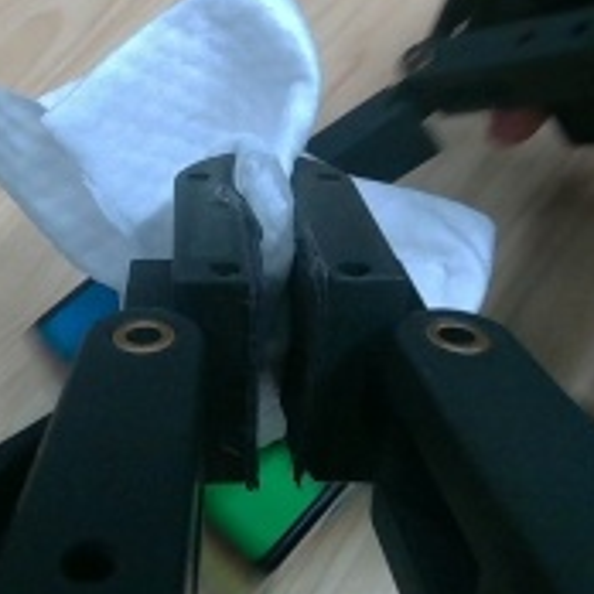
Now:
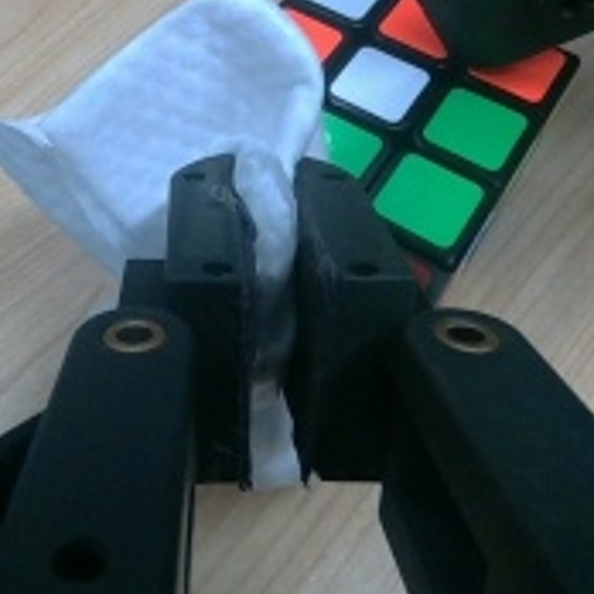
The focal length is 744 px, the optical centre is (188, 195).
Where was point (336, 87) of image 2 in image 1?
hidden
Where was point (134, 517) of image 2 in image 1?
on the gripper
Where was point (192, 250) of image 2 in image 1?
on the gripper
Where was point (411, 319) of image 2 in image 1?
on the gripper
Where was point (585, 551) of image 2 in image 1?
on the gripper
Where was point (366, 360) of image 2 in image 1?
on the gripper
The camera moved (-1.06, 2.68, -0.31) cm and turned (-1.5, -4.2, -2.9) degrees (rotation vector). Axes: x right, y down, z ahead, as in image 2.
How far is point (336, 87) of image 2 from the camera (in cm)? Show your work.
Same point in image 1: hidden, so can't triangulate
Depth ≈ 14.0 cm
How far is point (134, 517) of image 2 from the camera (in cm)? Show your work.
Same point in image 1: it moves with the camera, so can't triangulate
Depth ≈ 4.4 cm
